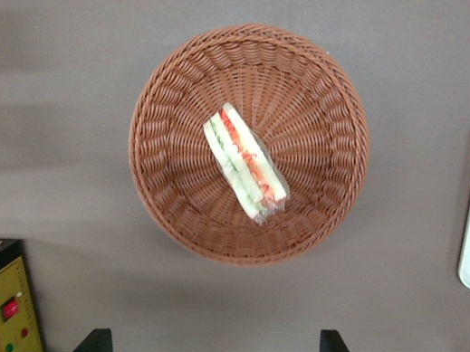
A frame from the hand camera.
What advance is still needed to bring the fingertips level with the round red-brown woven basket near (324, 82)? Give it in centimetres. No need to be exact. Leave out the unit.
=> 27
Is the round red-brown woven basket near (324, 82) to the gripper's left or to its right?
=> right
